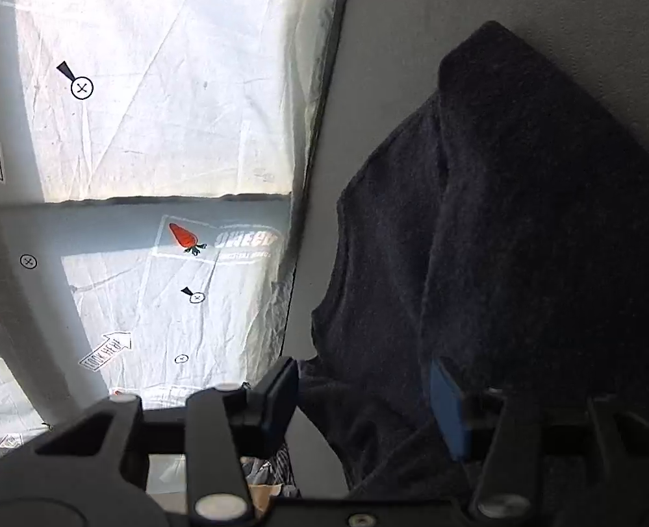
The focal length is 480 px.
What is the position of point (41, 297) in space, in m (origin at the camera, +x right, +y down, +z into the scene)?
(-0.450, 0.056, 0.675)

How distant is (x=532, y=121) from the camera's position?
0.159 m

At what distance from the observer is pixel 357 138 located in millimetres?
440

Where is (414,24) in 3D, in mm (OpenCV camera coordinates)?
(62, -172, 315)

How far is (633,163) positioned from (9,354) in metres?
0.964

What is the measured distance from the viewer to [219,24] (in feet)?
1.516

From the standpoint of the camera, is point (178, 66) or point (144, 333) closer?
point (178, 66)

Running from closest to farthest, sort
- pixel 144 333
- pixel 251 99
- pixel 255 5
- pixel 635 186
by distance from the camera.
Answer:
pixel 635 186, pixel 255 5, pixel 251 99, pixel 144 333

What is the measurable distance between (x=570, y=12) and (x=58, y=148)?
54.5 cm

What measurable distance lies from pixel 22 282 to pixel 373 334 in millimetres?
569

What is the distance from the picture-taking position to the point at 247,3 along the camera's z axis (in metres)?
0.460

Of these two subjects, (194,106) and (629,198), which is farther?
(194,106)

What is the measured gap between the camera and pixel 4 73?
16.42 inches

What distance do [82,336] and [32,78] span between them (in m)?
0.476

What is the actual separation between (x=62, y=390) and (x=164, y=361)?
0.821ft

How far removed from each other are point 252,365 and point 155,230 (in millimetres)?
429

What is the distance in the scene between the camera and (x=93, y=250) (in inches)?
25.13

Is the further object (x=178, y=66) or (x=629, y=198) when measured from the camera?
(x=178, y=66)

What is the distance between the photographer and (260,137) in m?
0.575

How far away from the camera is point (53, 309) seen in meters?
0.702

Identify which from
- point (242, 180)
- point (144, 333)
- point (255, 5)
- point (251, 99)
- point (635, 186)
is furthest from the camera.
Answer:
point (144, 333)

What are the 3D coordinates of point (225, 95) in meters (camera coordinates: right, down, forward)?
(-0.115, -0.190, 0.521)

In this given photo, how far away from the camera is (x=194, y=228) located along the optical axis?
65.7 cm
